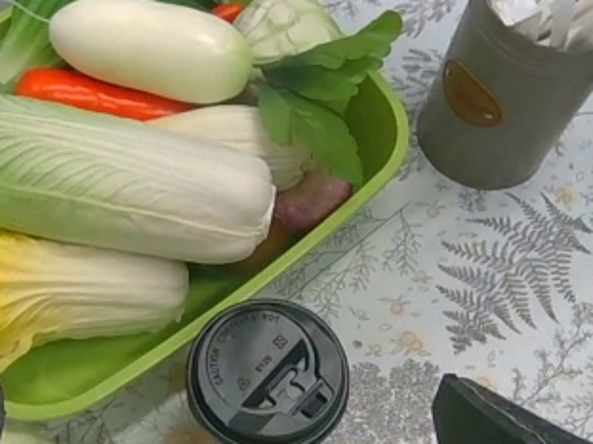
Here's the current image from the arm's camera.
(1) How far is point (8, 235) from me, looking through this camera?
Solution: About 17.0 inches from the camera.
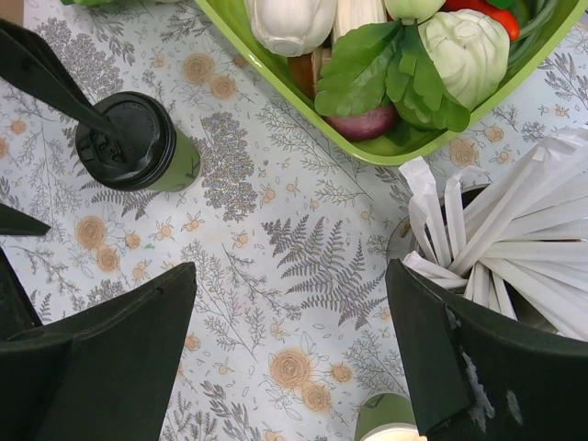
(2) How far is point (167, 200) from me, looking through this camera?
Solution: About 16.9 inches from the camera.
